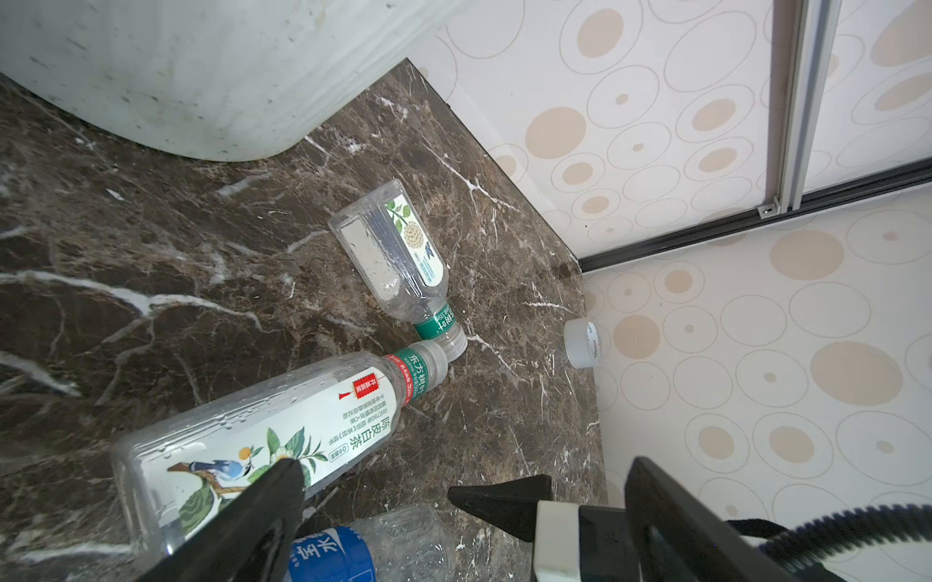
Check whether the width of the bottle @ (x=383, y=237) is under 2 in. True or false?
false
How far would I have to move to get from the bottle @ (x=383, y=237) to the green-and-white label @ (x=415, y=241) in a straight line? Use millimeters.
roughly 30 mm
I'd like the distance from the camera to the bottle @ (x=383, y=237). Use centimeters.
roughly 25.8 cm
